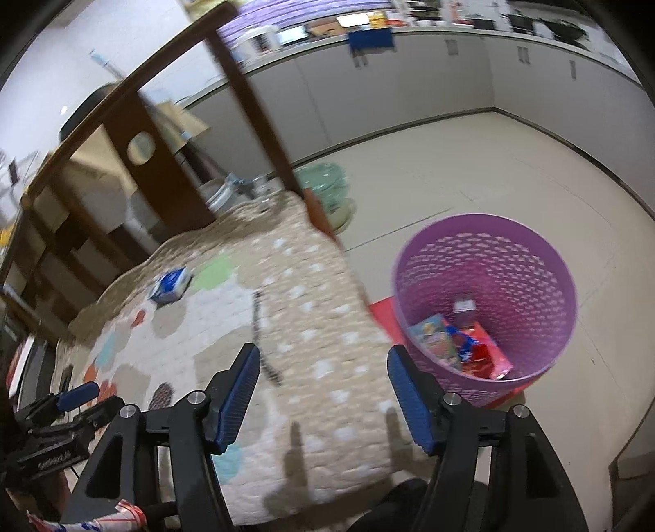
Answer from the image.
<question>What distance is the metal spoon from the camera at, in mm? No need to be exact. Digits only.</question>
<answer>metal spoon not visible</answer>
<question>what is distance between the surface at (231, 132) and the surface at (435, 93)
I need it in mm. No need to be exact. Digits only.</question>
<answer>1414</answer>
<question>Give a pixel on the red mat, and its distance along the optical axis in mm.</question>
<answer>(383, 313), 516 mm</answer>
